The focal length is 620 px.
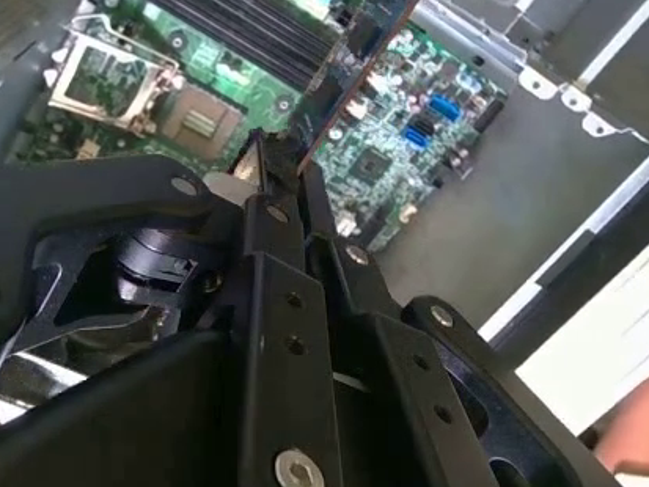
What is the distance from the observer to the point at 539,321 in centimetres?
29.3

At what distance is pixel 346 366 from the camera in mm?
102

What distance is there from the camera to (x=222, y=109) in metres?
0.376

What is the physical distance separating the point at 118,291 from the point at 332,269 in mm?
40

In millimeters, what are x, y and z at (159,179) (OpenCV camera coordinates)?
(-29, -11, 106)

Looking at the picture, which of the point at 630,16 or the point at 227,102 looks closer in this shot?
the point at 630,16

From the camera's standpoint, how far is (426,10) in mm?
374

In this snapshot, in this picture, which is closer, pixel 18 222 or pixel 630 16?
pixel 18 222

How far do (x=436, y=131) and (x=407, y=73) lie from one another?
4.4 centimetres

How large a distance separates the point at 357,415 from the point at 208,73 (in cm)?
31.4

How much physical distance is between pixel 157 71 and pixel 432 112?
17.3cm

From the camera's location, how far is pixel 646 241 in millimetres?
273

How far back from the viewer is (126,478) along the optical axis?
0.204 feet

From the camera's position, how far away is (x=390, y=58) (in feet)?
1.230

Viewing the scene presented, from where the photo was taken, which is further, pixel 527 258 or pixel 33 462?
pixel 527 258

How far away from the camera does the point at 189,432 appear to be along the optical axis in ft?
0.235

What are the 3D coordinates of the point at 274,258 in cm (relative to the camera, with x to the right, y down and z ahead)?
(-0.8, 0.2, 10.0)

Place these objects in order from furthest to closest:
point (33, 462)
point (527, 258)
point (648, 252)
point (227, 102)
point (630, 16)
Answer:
1. point (227, 102)
2. point (527, 258)
3. point (648, 252)
4. point (630, 16)
5. point (33, 462)

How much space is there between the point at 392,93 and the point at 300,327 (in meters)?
0.320

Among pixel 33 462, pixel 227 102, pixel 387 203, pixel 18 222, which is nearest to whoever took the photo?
pixel 33 462

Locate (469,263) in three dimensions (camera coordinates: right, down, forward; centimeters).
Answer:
(8.1, 1.1, 36.5)

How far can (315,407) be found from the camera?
0.075 m

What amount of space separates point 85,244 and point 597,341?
1.754ft
